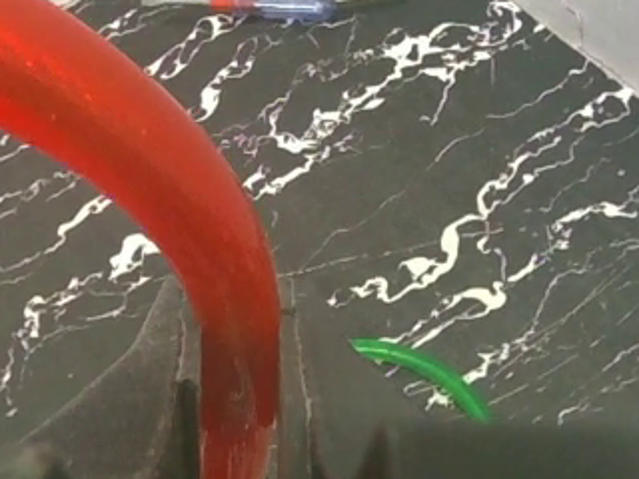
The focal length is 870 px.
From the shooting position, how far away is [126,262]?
60.5cm

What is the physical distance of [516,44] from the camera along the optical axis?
0.65m

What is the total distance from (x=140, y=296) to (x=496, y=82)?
297mm

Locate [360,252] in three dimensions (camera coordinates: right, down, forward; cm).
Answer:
(2.6, 0.8, 58.3)

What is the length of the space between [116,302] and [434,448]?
1.884ft

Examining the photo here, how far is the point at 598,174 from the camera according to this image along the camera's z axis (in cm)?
58.7

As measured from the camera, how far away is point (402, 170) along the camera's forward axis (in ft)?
2.00

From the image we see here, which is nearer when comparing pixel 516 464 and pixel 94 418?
pixel 516 464

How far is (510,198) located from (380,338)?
0.13 metres

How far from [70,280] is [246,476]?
507 millimetres

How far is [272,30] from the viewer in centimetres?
69.2

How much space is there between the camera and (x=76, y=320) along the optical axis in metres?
0.59

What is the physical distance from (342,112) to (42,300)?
0.26m

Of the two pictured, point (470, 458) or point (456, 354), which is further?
point (456, 354)

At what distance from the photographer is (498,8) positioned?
67.0cm

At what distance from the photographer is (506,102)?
24.63 inches

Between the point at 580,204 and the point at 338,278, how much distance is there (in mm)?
165

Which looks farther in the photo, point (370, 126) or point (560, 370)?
point (370, 126)

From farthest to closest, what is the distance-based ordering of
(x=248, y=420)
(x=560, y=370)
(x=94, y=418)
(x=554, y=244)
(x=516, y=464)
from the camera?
(x=554, y=244) > (x=560, y=370) > (x=248, y=420) > (x=94, y=418) > (x=516, y=464)

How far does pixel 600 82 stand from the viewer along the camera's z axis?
2.041ft

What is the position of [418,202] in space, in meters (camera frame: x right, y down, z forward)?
(0.066, -0.026, 0.595)

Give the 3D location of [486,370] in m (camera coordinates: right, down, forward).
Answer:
(0.099, 0.078, 0.532)

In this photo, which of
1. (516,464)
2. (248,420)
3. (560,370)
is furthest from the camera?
(560,370)
